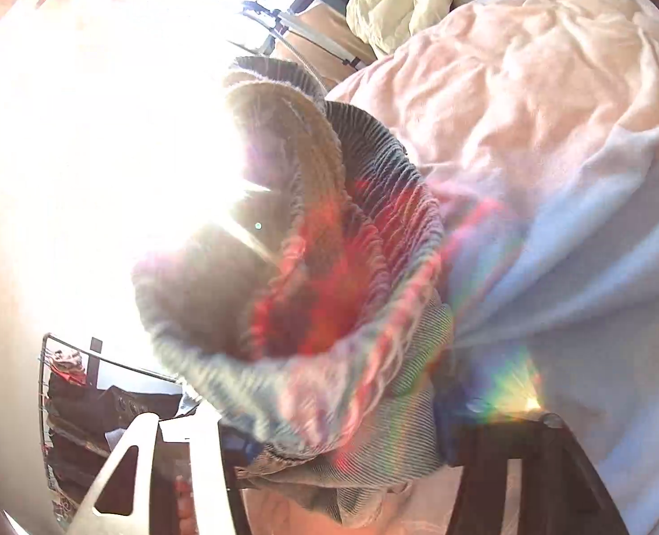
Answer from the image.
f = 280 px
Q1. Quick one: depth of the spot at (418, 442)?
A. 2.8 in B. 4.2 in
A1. A.

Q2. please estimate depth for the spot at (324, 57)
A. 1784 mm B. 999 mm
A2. B.

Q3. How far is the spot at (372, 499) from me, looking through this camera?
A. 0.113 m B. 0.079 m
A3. B.

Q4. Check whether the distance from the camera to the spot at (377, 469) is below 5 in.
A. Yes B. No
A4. A.

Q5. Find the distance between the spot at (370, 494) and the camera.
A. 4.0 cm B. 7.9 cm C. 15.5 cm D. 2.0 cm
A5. B.

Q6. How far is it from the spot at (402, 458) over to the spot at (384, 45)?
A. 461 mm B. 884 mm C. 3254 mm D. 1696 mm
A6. B.

